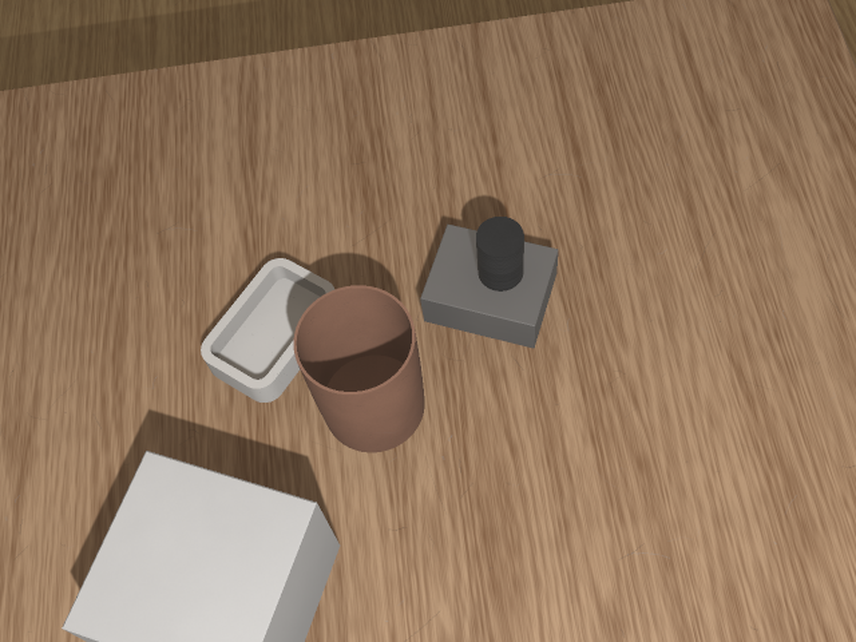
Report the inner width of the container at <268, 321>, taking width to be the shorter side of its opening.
4 centimeters

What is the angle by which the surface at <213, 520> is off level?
0 degrees

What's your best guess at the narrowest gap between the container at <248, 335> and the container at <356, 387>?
2 centimeters

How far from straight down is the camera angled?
28 degrees

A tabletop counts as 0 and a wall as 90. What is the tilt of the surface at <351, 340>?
89 degrees

